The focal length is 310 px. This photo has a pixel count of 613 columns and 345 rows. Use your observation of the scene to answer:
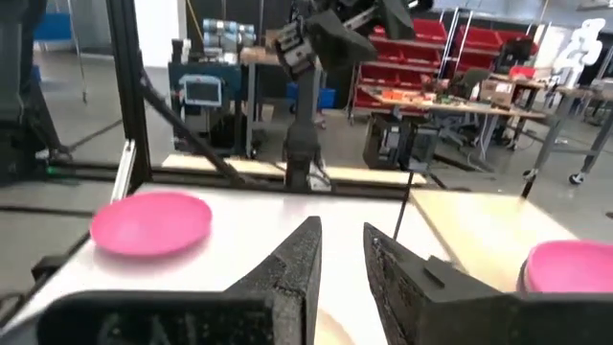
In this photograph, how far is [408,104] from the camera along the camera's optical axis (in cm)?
273.2

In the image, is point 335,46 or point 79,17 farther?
point 79,17

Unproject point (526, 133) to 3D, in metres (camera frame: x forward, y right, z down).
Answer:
(3.370, 2.391, -0.438)

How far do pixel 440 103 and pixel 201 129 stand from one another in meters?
2.16

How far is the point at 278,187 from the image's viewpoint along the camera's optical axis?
2.313 ft

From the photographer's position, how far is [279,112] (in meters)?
3.08

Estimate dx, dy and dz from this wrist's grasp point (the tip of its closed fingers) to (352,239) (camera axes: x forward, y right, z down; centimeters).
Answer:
(46.8, 7.3, 10.3)

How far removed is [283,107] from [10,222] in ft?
7.41

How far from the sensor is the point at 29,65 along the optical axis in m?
0.61

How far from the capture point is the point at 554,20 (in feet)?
13.52

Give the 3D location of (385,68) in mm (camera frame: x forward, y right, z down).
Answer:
(3716, 929, -1261)

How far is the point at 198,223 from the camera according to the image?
55.0 centimetres

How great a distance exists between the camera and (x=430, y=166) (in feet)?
10.23

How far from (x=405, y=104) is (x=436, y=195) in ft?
8.02

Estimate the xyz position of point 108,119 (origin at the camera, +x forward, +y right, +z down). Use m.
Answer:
(3.255, -2.108, -0.574)

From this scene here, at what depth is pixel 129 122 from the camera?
61.9cm

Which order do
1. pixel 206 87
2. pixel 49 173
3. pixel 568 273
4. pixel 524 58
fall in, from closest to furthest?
pixel 568 273, pixel 49 173, pixel 206 87, pixel 524 58

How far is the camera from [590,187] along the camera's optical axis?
9.617 feet

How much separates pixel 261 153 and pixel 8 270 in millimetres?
1810

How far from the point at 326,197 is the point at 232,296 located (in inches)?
26.49

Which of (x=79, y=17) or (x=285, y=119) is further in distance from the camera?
(x=79, y=17)

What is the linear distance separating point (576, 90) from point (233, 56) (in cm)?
289.8

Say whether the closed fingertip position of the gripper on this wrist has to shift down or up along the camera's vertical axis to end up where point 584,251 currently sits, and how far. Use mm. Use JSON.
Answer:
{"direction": "down", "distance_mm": 60}

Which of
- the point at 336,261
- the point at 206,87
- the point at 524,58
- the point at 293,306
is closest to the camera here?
the point at 293,306

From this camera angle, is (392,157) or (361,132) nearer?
(392,157)

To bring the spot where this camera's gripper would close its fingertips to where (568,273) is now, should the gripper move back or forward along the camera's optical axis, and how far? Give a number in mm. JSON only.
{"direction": "forward", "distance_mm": 175}

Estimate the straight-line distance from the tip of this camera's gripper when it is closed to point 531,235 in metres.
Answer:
0.40
